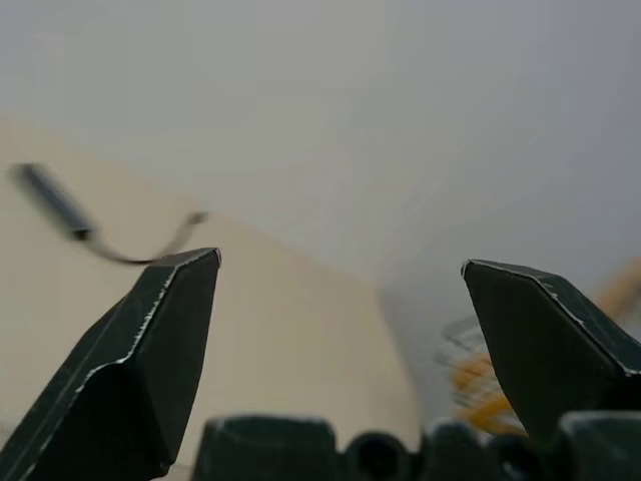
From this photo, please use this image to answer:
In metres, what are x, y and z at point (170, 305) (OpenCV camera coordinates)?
(-0.026, 0.012, 0.070)

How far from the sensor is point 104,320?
6.5cm

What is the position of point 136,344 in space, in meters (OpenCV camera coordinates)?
(-0.027, 0.016, 0.060)

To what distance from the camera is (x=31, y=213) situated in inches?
15.46

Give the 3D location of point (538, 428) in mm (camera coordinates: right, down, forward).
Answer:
(41, 35, 73)

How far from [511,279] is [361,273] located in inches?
25.48

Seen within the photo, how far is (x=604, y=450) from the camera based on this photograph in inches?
1.89

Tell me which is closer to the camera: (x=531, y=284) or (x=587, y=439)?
(x=587, y=439)

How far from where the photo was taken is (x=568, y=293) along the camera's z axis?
7.2cm

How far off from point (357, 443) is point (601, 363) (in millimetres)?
40

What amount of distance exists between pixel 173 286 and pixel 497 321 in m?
0.07

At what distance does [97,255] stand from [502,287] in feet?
1.35

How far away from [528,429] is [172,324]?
70 millimetres

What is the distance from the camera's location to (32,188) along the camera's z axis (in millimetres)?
422

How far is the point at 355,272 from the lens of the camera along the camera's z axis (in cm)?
72.5

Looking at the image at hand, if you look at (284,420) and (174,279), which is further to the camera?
(174,279)

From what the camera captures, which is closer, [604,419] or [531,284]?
[604,419]

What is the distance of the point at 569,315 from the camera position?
0.07m

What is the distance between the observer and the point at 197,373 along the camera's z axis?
8.6cm

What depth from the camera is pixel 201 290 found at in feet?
0.29

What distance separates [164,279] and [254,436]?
0.04 metres
